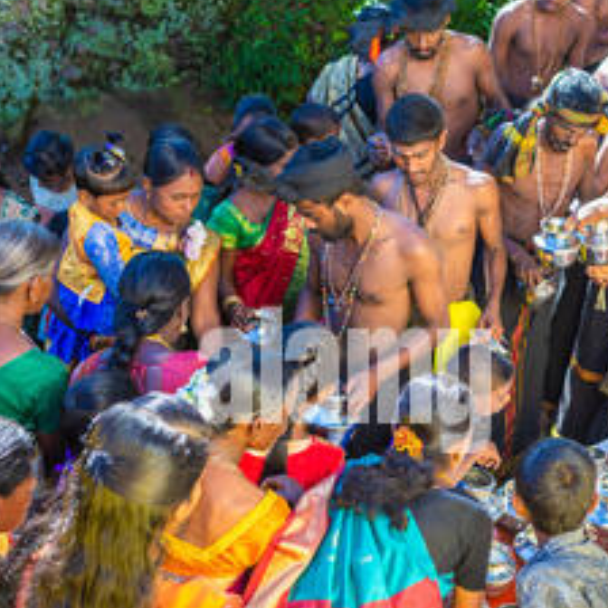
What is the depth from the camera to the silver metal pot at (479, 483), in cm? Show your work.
Edge pixels: (460, 482), (493, 498)
Physical size across the view ≈ 11.4 cm
Size in the image = √((493 - 460)² + (498 - 482)²) = 37 px
Focal length ≈ 980 px
Distance = focal length · physical size / size in the image = 980 · 11.4 / 37 = 301.9 cm
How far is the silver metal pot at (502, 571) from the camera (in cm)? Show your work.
Edge pixels: (503, 542), (495, 595)
Physical size across the view ≈ 15.1 cm
Size in the image = √((503 - 495)² + (595 - 542)²) = 54 px
Distance = focal length · physical size / size in the image = 980 · 15.1 / 54 = 274.0 cm
